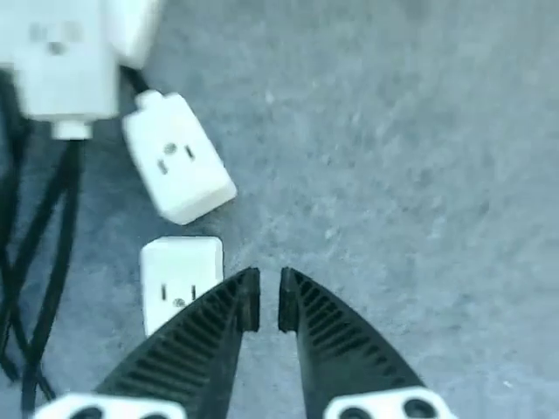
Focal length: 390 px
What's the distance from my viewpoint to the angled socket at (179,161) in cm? Close to 16.7 cm.
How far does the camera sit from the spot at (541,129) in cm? About 19.9 cm from the camera.
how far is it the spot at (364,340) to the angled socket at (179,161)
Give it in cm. It comes to 11.1 cm.
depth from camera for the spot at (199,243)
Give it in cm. It's about 16.8 cm away.
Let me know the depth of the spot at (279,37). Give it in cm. I'd say 19.9 cm.
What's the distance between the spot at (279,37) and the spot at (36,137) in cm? Somewhere around 12.8 cm.
